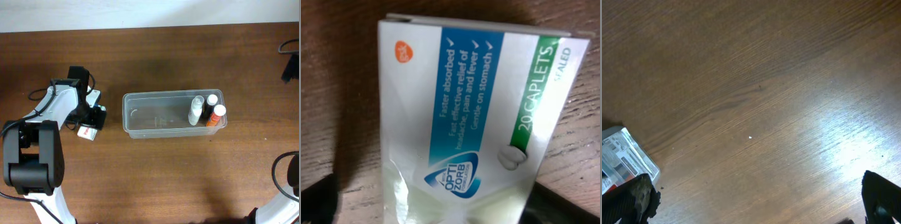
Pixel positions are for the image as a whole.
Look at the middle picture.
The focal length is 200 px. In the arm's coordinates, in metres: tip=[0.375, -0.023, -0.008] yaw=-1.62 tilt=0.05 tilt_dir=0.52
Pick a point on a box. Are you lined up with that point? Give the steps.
Box: pixel (470, 106)
Spot straight below the gripper: (425, 179)
Error right in the picture ≈ 0.013 m
Error up in the picture ≈ 0.050 m
Picture right, in the arm's axes = (cos(yaw), sin(yaw)) = (cos(-1.62), sin(-1.62)) = (-0.049, -0.999)
Picture up, in the arm's axes = (-sin(yaw), cos(yaw)) = (0.999, -0.049)
Move = error right × picture right + error up × picture up = 0.013 × (-0.049, -0.999) + 0.050 × (0.999, -0.049) = (0.049, -0.015) m
New position = tip + move = (0.375, -0.023) + (0.049, -0.015) = (0.424, -0.038) m
Distance to move = √(0.049² + (-0.015)²) = 0.051 m
Lined up (within 0.02 m)? 0.051 ≥ 0.02, so no
